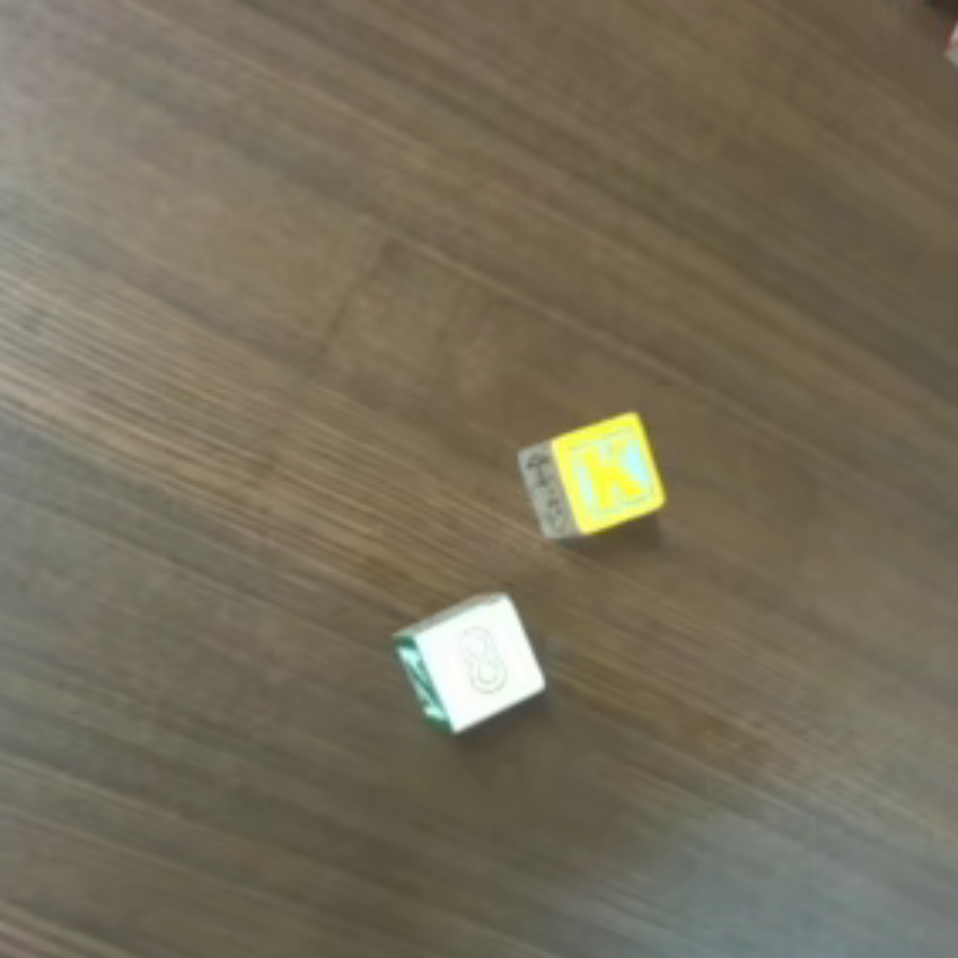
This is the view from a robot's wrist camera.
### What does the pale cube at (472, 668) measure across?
Approx. 34 mm

